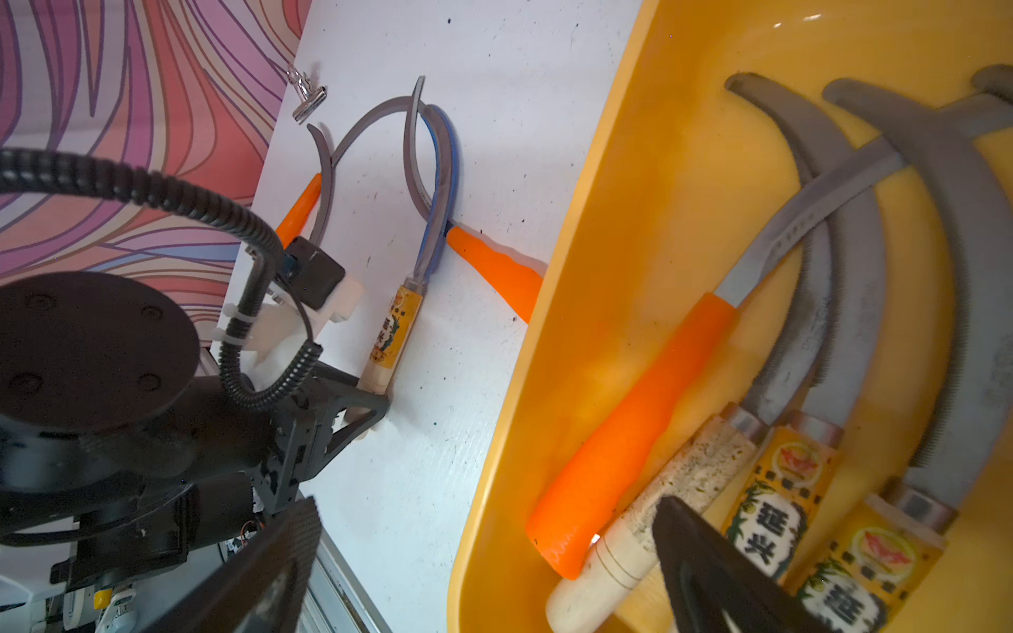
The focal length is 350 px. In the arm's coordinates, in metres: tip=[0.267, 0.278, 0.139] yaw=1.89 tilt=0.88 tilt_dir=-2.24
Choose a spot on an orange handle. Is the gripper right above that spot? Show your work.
Orange handle: at (630, 439)
Where the gripper would land: (601, 468)
Error right in the picture ~ 0.014 m
Error up in the picture ~ 0.013 m
Picture right, in the arm's axes = (cos(yaw), sin(yaw)) = (cos(1.89), sin(1.89)) = (-0.314, 0.949)
Picture up, in the arm's axes = (-sin(yaw), cos(yaw)) = (-0.949, -0.314)
Move = error right * picture right + error up * picture up = 0.014 * (-0.314, 0.949) + 0.013 * (-0.949, -0.314) = (-0.017, 0.009) m
New position = tip + move = (0.267, 0.278) + (-0.017, 0.009) = (0.250, 0.287) m
Length of the move = sqrt((-0.017)**2 + 0.009**2) = 0.019 m
Lined up (within 0.02 m)? 0.019 < 0.02, so yes
